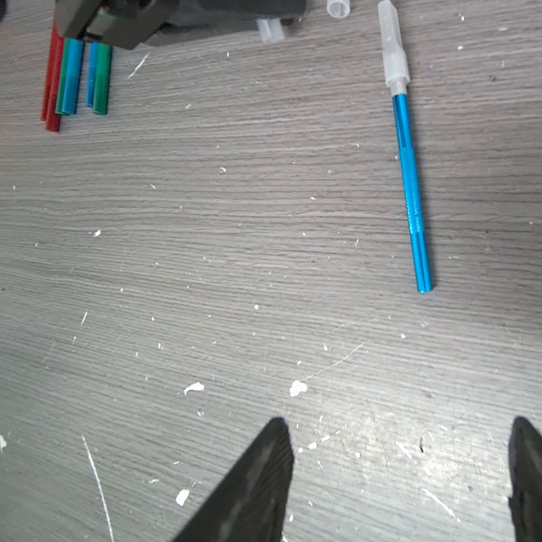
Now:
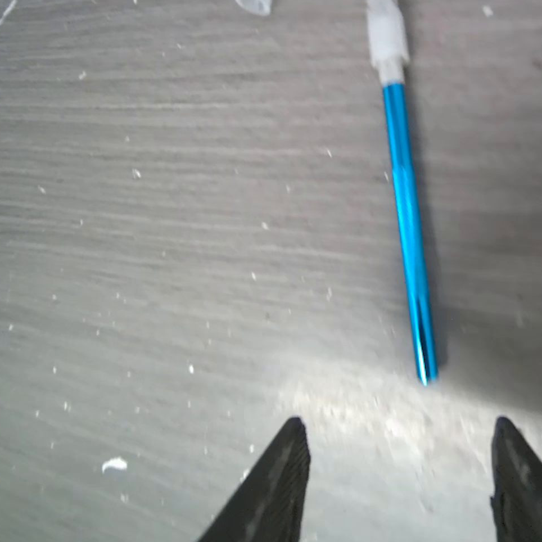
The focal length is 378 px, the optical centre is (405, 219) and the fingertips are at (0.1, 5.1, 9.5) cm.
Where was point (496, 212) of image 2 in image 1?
[469, 175]
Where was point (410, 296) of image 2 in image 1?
[411, 231]
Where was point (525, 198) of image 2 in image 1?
[488, 164]
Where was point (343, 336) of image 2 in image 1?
[367, 271]
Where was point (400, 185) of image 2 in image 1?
[404, 160]
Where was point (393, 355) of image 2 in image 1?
[401, 281]
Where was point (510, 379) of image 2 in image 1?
[482, 289]
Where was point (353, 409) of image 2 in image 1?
[372, 323]
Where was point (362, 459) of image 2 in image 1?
[379, 359]
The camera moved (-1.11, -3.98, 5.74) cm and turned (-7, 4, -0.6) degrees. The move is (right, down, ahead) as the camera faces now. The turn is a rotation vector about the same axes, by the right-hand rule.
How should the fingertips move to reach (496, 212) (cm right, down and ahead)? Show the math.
Match in image 1: (469, 175)
Lens distortion: small
With the camera's turn undone = (469, 175) rotated by (7, -4, 0.6) degrees = (444, 128)
Parallax in y = 128 - 212 = -84 px
Pixels from centre = 128 - 219 = -91 px
Depth = (focal length * move down - pixels from centre * move ahead) / parallax = (378 * (-3.98) - (-91) * 5.74) / (-84) = (-1504.44 - (-522.34)) / (-84) = -982.1 / (-84) = 11.7 cm
Right of the camera = (x - centre x) * depth / focal length = (496 - 405) * 11.7 / 378 = 2.8 cm
Down from the camera = (y - centre y) * depth / focal length = (212 - 219) * 11.7 / 378 = -0.2 cm
Offset = (right, down, depth) - fingertips = (2.8, -0.2, 11.7) - (0.1, 5.1, 9.5) = (2.7, -5.3, 2.2) cm
Between the fingers? no
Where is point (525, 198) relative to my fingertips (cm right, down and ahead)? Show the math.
Match in image 1: (488, 164)
Lens distortion: small
With the camera's turn undone = (488, 164) rotated by (7, -4, 0.6) degrees = (463, 118)
Parallax in y = 118 - 198 = -80 px
Pixels from centre = 118 - 219 = -101 px
Depth = (focal length * move down - pixels from centre * move ahead) / parallax = (378 * (-3.98) - (-101) * 5.74) / (-80) = (-1504.44 - (-579.74)) / (-80) = -924.7 / (-80) = 11.6 cm
Right of the camera = (x - centre x) * depth / focal length = (525 - 405) * 11.6 / 378 = 3.7 cm
Down from the camera = (y - centre y) * depth / focal length = (198 - 219) * 11.6 / 378 = -0.6 cm
Offset = (right, down, depth) - fingertips = (3.7, -0.6, 11.6) - (0.1, 5.1, 9.5) = (3.6, -5.7, 2.1) cm
Between the fingers? no
